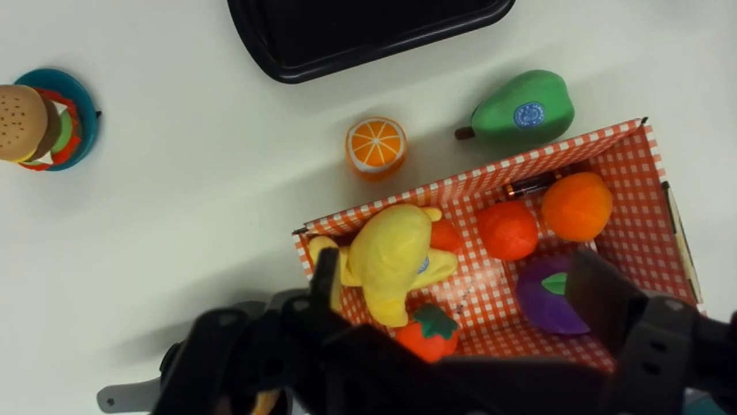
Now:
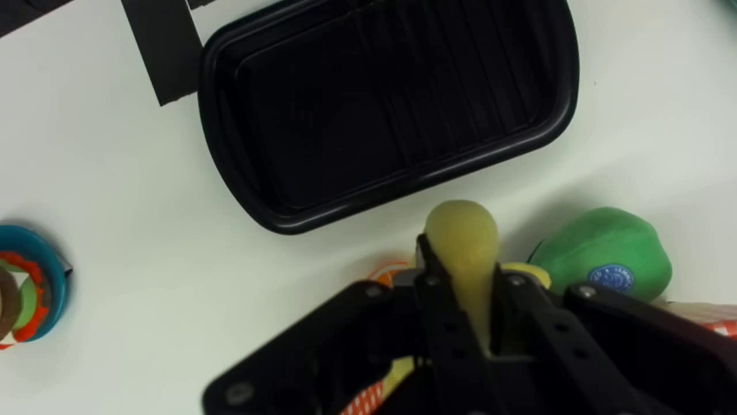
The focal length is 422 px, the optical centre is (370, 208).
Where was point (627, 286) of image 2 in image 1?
[540, 118]
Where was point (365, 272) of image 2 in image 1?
[346, 130]
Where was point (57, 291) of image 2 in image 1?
[88, 127]
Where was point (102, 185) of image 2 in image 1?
[132, 43]
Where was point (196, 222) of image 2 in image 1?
[210, 78]
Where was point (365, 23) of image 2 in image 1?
out of view
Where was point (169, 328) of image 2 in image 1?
[181, 167]
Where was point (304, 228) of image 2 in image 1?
[302, 79]
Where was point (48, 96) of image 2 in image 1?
out of view
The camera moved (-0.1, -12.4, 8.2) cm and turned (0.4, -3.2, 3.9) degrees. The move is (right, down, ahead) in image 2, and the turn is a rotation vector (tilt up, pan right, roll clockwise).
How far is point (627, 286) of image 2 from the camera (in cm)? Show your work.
Match in image 1: (540, 118)
Lens distortion: small
With the camera's turn undone = (540, 118) rotated by (-0.4, 3.2, -3.9) degrees = (561, 107)
Disparity in y = 107 − 286 = -179 px
Pixels from centre = 107 − 208 = -101 px
Depth = (focal length × move down − pixels from centre × move ahead) / disparity = (422 × (-12.4) − (-101) × 8.2) / (-179) = (-5232.8 − (-828.2)) / (-179) = -4404.6 / (-179) = 24.6 cm
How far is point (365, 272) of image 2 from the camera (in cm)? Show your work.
Match in image 1: (346, 130)
Lens distortion: small
With the camera's turn undone = (346, 130) rotated by (-0.4, 3.2, -3.9) degrees = (364, 134)
Disparity in y = 134 − 272 = -138 px
Pixels from centre = 134 − 208 = -74 px
Depth = (focal length × move down − pixels from centre × move ahead) / disparity = (422 × (-12.4) − (-74) × 8.2) / (-138) = (-5232.8 − (-606.8)) / (-138) = -4626 / (-138) = 33.5 cm
